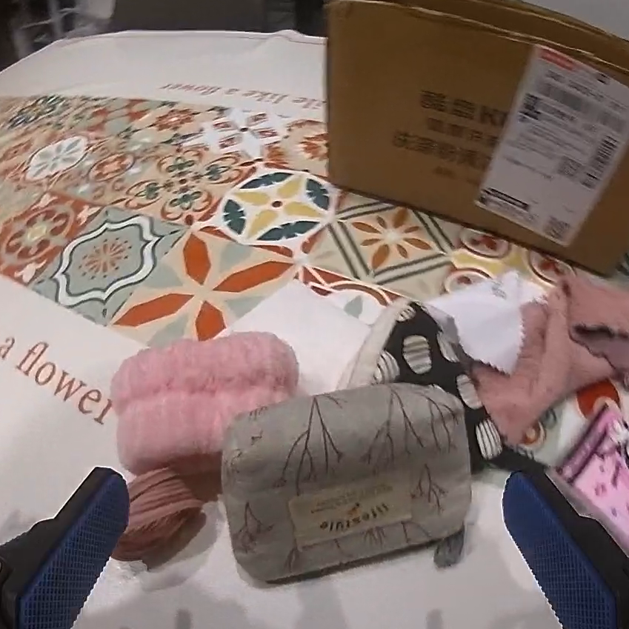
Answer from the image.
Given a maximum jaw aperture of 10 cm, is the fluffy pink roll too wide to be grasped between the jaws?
no
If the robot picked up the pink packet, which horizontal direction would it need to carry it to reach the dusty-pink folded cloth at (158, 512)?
left
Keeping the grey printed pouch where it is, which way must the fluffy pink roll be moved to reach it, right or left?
right
